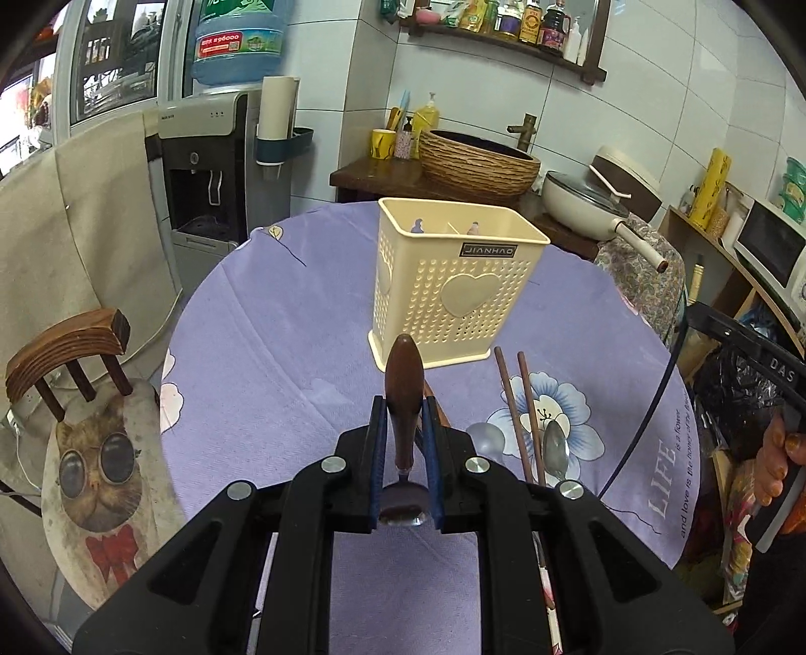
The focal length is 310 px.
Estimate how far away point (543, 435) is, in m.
0.28
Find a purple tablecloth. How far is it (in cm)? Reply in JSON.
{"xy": [282, 363], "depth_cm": 29.1}
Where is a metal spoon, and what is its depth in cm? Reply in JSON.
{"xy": [553, 449], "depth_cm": 24.9}
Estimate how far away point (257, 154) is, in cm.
62.9
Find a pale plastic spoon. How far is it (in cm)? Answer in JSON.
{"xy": [484, 439], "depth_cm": 26.0}
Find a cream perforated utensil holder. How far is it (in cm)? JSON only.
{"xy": [456, 282], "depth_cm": 24.6}
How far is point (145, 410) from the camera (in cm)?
31.0
